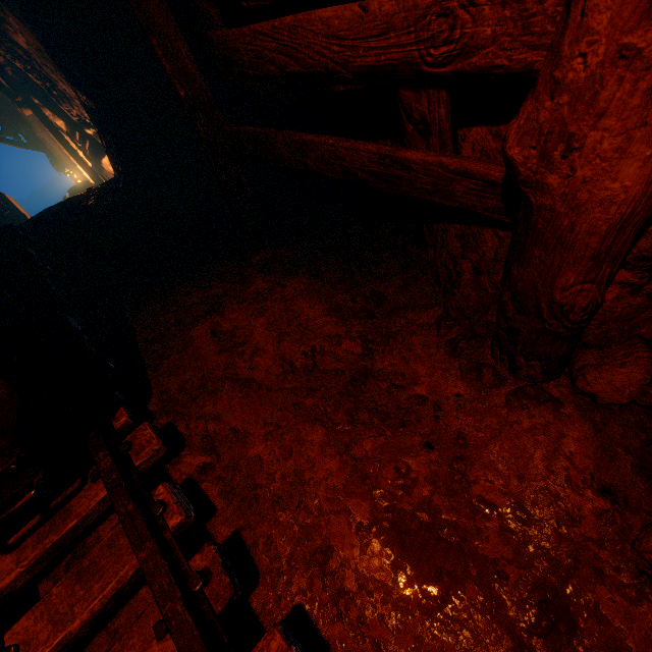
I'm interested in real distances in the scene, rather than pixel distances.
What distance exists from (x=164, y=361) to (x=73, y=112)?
807 centimetres

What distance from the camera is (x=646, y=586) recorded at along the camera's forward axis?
1.18 metres

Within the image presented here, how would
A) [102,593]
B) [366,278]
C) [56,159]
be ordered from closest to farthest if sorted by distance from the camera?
[102,593], [366,278], [56,159]

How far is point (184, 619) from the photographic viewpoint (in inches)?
46.6

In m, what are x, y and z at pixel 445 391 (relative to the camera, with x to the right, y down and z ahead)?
(0.66, 0.36, 1.80)

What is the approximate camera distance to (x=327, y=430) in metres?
1.85

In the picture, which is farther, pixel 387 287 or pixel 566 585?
pixel 387 287

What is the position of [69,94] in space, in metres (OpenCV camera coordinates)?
(-5.31, -4.80, 6.75)

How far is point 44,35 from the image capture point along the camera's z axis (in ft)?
15.3

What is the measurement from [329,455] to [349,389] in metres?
0.43

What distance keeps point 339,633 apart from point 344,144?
2282 mm

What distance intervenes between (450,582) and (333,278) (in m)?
1.98

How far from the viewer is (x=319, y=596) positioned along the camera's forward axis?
1433 mm

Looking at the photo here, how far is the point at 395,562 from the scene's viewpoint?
1.38 m

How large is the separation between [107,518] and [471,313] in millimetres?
2327

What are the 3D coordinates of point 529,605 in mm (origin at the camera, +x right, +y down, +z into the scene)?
(762, 1049, 1223)

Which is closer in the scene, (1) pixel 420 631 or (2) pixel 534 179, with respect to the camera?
(2) pixel 534 179

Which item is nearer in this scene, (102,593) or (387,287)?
(102,593)

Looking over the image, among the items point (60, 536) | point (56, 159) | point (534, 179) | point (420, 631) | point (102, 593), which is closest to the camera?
point (534, 179)

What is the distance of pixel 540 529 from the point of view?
134 centimetres

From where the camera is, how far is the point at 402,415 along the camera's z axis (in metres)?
1.84

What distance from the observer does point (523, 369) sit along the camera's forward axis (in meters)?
1.55

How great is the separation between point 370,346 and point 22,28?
25.6 feet
